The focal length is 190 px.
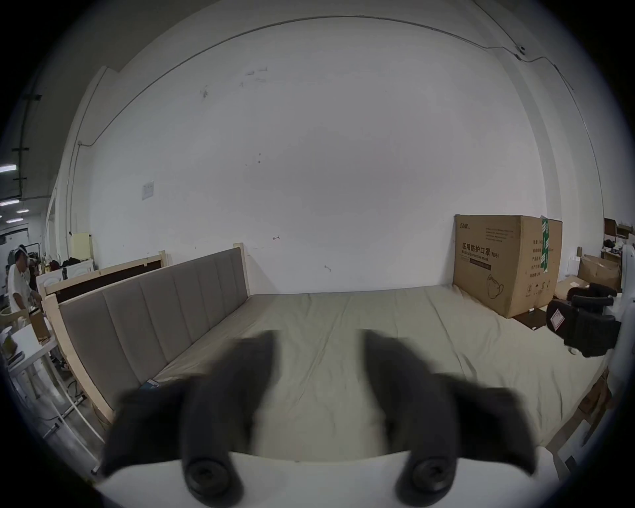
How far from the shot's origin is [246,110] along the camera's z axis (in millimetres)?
1104

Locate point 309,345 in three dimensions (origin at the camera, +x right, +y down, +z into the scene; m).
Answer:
(-0.032, 0.346, 0.666)

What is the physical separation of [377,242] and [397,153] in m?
0.615

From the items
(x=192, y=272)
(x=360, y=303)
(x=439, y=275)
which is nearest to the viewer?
(x=192, y=272)

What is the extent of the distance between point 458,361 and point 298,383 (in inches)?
20.53

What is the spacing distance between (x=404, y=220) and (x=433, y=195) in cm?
27.9

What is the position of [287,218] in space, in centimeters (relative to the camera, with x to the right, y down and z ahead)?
(-19.7, -24.0, 120.2)

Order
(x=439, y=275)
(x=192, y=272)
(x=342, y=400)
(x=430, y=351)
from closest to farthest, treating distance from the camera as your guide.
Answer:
(x=342, y=400) < (x=430, y=351) < (x=192, y=272) < (x=439, y=275)

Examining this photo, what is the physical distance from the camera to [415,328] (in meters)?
0.690

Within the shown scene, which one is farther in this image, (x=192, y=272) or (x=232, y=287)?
(x=232, y=287)

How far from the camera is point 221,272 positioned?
0.958 metres

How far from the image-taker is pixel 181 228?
1.297 meters

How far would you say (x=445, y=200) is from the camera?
1064 millimetres

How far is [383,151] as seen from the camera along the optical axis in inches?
41.88

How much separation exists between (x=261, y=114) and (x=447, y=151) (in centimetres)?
137.5

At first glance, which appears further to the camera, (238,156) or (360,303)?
(238,156)

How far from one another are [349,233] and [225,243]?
0.881m

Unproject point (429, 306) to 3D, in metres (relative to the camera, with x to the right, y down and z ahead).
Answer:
(0.595, 0.274, 0.870)

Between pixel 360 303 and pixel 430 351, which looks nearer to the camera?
pixel 430 351

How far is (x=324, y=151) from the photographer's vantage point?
3.633ft

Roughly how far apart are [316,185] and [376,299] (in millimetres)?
794

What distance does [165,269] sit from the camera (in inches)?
22.84

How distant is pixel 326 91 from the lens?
102.4 cm
